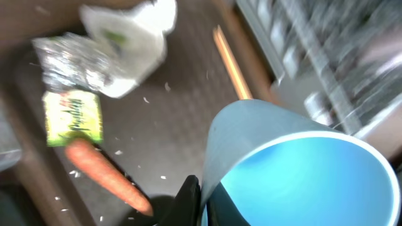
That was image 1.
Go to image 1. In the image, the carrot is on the left.
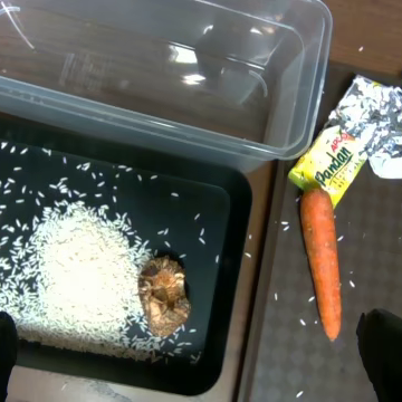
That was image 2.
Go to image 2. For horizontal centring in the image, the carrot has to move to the left.
